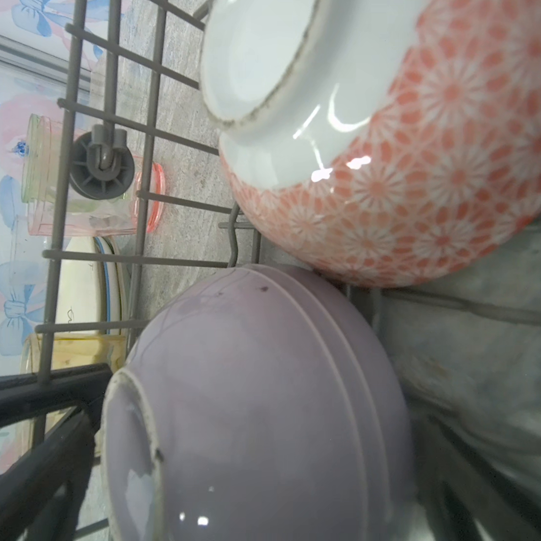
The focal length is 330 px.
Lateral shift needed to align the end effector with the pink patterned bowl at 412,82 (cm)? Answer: Right 3.3 cm.
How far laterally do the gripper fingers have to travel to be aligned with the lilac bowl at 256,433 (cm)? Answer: Right 0.2 cm.
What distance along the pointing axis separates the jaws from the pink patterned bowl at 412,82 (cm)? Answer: 1.1 cm.
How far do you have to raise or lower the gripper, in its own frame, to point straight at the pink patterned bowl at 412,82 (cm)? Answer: Up 8.5 cm.
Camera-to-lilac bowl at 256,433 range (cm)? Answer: 7.7 cm.
